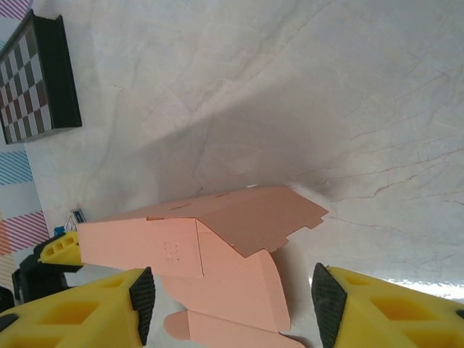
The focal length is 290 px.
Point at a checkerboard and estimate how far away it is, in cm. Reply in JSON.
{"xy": [39, 105], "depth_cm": 48.2}
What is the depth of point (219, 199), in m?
0.224
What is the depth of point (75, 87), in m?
0.469
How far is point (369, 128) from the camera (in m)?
0.186
